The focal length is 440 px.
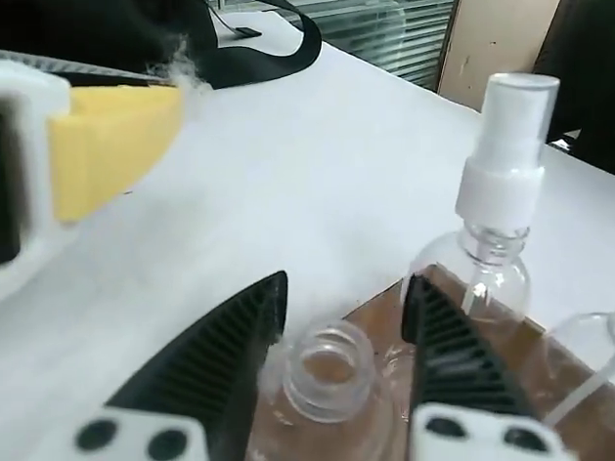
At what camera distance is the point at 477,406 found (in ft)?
0.27

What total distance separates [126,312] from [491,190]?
20.4 cm

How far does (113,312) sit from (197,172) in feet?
0.48

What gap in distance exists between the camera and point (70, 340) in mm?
237

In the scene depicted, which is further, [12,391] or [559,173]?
[559,173]

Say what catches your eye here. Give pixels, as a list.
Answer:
- uncapped clear bottle (331, 370)
- capped bottle (496, 225)

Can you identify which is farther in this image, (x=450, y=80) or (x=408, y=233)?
(x=450, y=80)

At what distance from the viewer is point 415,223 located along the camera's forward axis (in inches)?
12.78

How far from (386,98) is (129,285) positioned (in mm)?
341

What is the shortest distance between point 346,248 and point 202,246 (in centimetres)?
9.7

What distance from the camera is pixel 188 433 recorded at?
75mm

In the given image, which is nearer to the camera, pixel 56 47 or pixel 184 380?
pixel 184 380

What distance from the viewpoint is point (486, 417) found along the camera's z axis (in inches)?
3.11

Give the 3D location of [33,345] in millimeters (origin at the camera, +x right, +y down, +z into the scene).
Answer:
(-143, 60, 233)

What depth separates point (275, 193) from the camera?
34.6 centimetres

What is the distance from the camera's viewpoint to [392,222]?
0.33 meters

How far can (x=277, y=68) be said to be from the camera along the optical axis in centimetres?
48.6

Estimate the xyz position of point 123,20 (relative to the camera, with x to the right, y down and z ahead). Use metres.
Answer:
(-0.148, -0.169, 0.356)
